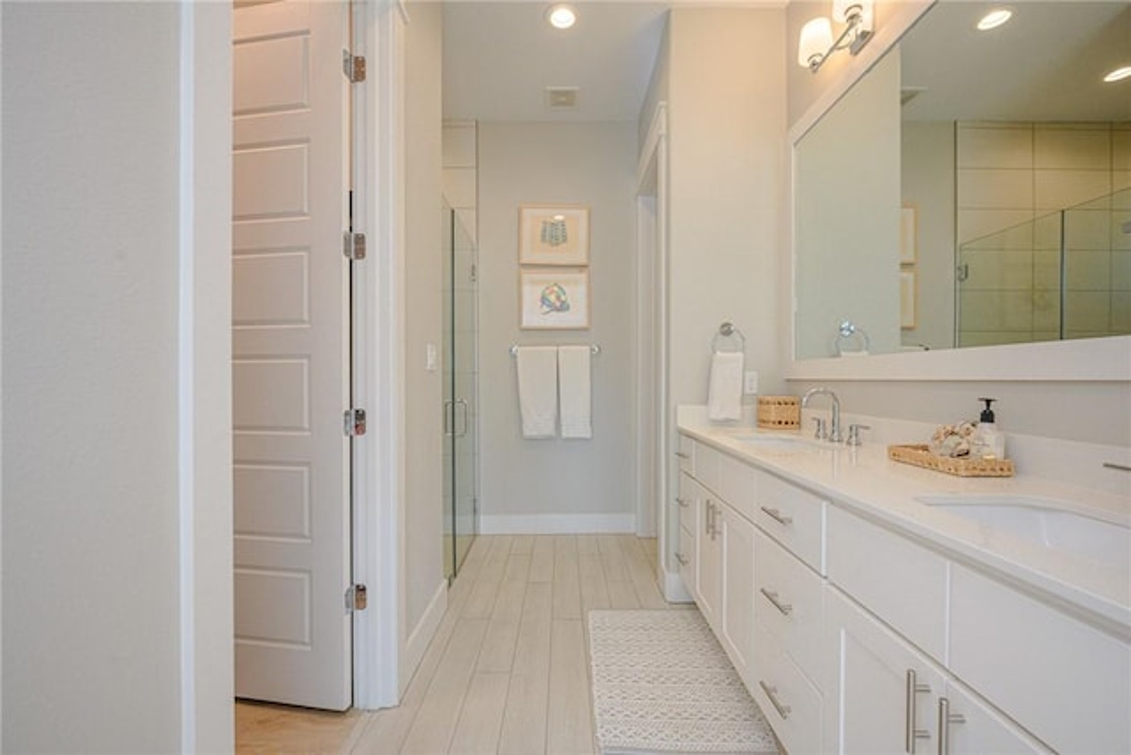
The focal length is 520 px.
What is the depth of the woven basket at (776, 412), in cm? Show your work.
Edges: (756, 412), (801, 412)
True span ≈ 19.3 cm
Apparent span = 801 − 756 = 45 px
Distance = focal length × true span / apparent span = 520 × 19.3 / 45 = 223.0 cm
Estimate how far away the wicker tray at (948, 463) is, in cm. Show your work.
Edges: (887, 451), (1014, 473)
True span ≈ 29.0 cm
Apparent span = √((1014 − 887)² + (473 − 451)²) = 129 px
Distance = focal length × true span / apparent span = 520 × 29.0 / 129 = 116.9 cm
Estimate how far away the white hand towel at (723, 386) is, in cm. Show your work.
Edges: (728, 351), (723, 420)
True span ≈ 30.9 cm
Apparent span = √((728 − 723)² + (420 − 351)²) = 69 px
Distance = focal length × true span / apparent span = 520 × 30.9 / 69 = 232.9 cm
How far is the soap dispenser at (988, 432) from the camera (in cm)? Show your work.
Edges: (988, 397), (988, 459)
True span ≈ 14.2 cm
Apparent span = 459 − 397 = 62 px
Distance = focal length × true span / apparent span = 520 × 14.2 / 62 = 119.1 cm
